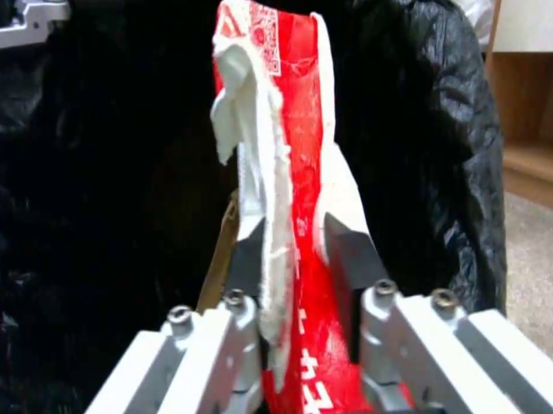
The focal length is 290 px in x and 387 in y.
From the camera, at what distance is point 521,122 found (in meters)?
0.882

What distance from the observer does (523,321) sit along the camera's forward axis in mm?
448

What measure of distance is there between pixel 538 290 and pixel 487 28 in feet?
1.785

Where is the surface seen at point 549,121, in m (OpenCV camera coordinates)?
(0.848, -0.200, 0.893)

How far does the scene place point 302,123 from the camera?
0.141 metres

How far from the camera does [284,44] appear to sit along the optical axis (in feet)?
0.465

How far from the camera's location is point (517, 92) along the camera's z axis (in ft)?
2.753

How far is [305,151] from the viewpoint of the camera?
13.9cm

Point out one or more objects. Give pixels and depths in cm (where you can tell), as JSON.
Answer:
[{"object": "black bag", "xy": [434, 143]}, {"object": "wrapper", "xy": [300, 143], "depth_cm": 13.9}]

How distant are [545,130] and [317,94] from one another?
3.694 feet

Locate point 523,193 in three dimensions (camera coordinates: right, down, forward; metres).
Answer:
(0.653, -0.027, 0.759)

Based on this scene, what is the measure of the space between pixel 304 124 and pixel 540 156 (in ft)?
3.158

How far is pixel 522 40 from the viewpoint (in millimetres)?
699

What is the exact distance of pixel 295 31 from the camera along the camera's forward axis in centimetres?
14.5
